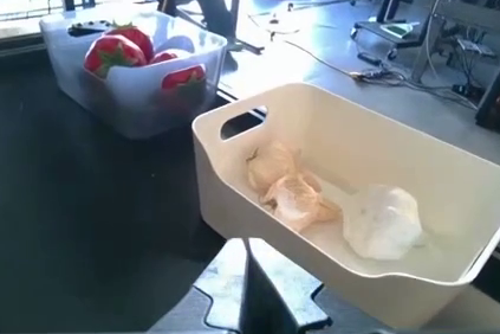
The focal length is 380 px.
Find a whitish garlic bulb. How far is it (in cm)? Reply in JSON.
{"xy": [382, 222], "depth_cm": 26.9}
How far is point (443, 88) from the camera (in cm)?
271.9
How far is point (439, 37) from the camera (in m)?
2.869
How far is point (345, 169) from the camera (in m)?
0.330
